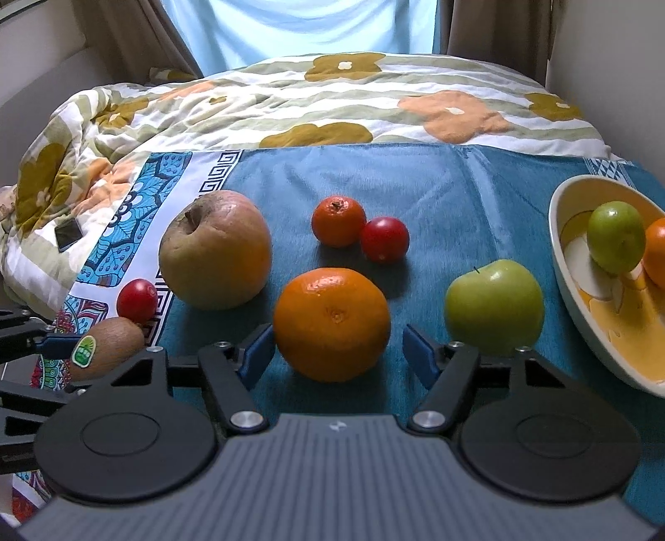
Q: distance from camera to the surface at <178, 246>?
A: 6.0 inches.
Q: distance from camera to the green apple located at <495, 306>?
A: 5.0 inches.
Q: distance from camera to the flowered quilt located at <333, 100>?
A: 30.2 inches.
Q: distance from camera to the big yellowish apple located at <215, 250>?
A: 5.9 inches.
